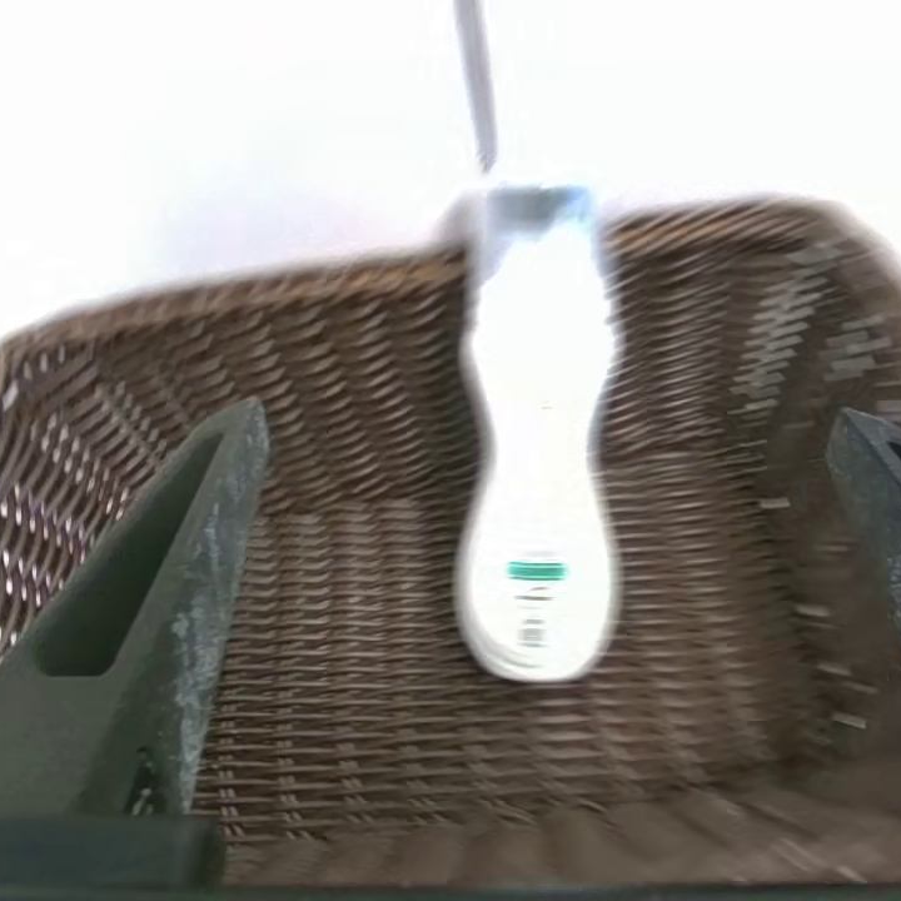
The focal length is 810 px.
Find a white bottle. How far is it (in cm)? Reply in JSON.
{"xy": [536, 499], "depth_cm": 23.7}
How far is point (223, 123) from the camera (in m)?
0.23
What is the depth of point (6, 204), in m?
0.25
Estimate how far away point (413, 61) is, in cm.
21.9
